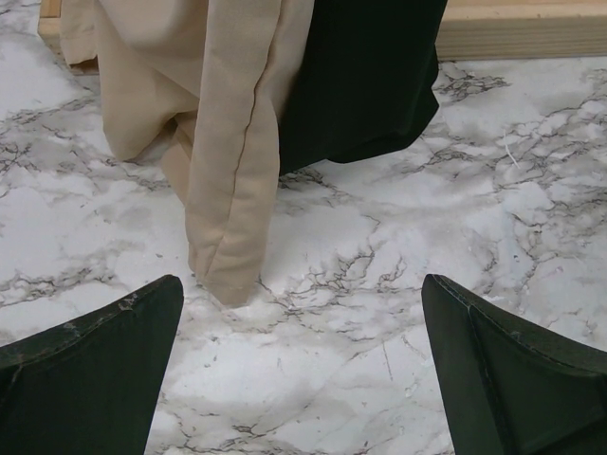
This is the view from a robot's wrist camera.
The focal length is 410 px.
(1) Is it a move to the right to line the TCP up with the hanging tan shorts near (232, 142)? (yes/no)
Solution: No
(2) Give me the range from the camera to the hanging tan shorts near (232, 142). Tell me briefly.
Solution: Depth: 18.8 centimetres.
